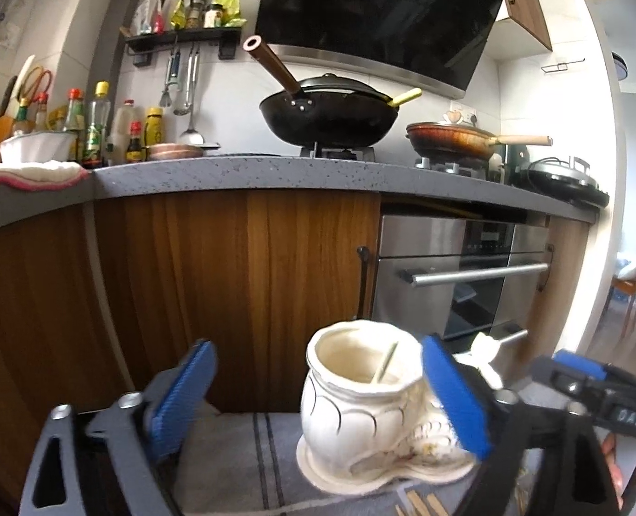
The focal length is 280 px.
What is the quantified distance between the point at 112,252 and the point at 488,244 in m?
0.734

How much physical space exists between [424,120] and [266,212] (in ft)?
3.159

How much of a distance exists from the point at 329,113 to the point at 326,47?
0.476 meters

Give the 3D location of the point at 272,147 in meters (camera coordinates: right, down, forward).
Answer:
(-0.155, -0.377, 0.909)

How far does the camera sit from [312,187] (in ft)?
1.282

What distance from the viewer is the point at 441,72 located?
88.8cm

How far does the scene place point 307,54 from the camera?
79.1cm

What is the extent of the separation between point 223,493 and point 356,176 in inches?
16.84

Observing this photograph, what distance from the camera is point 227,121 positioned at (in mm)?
840

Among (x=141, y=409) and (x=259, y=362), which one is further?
(x=259, y=362)

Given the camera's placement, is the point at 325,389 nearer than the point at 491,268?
Yes

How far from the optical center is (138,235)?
14.20 inches

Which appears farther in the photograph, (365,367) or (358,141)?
(358,141)

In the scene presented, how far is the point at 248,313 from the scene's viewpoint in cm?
44.7

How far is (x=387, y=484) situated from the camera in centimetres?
20.5

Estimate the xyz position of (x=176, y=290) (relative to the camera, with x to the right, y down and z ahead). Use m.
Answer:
(-0.222, 0.049, 0.401)

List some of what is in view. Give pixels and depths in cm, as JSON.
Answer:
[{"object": "grey striped cloth", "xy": [237, 461], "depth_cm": 22.5}]

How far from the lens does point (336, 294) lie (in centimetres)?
48.1
